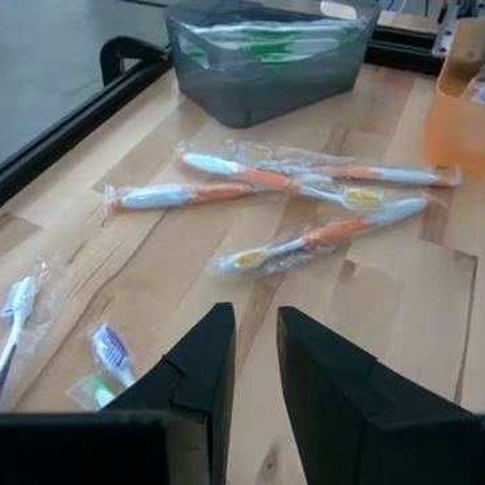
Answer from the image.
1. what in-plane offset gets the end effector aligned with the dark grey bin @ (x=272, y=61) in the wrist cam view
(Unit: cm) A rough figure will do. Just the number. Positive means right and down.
4, -8
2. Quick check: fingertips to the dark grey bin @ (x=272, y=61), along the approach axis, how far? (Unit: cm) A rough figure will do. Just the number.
36
